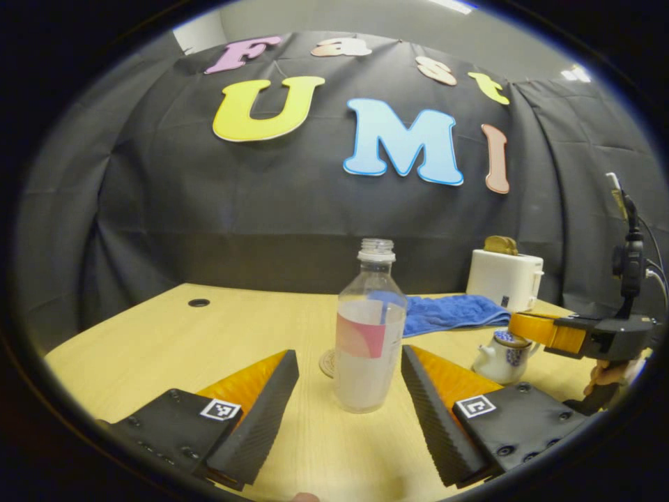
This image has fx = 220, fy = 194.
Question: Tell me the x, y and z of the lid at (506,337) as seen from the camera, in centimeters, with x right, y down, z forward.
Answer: (21.4, 11.9, 21.3)

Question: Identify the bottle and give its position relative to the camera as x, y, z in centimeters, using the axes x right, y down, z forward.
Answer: (2.3, 3.8, 17.2)

